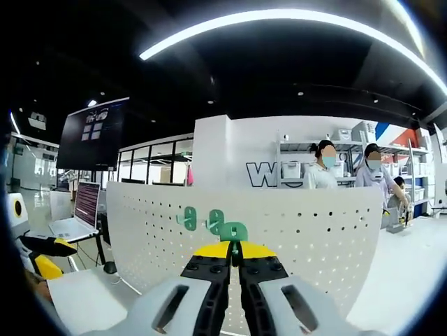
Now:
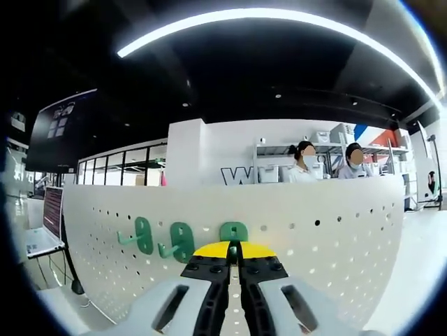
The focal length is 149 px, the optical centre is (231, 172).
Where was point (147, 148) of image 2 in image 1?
[173, 142]
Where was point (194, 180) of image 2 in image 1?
[220, 174]
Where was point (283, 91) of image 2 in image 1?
[305, 88]
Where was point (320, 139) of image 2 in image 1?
[341, 137]
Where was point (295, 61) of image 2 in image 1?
[315, 58]
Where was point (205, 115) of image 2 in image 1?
[230, 112]
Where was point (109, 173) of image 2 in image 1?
[135, 166]
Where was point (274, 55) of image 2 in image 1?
[295, 53]
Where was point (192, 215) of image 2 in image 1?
[224, 205]
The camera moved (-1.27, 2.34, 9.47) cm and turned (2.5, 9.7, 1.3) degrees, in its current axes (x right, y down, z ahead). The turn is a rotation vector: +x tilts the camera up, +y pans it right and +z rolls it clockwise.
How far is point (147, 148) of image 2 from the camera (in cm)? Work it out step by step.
In image 1: (173, 142)
Lens distortion: too large to triangulate
Estimated depth ~ 360.0 cm
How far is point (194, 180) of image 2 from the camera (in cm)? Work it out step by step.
In image 1: (220, 174)
Lens distortion: small
With the camera's turn undone = (220, 174) rotated by (-2.5, -9.7, -1.3) degrees = (194, 181)
Parallax in y = 181 - 180 = 1 px, too small to triangulate
Estimated depth ~ 249.8 cm
